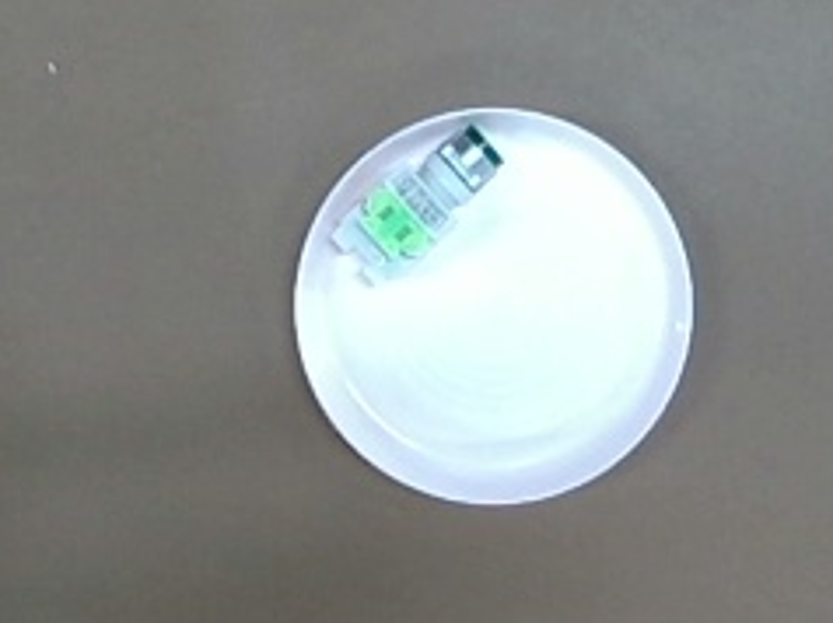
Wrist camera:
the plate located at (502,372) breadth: 7 in.
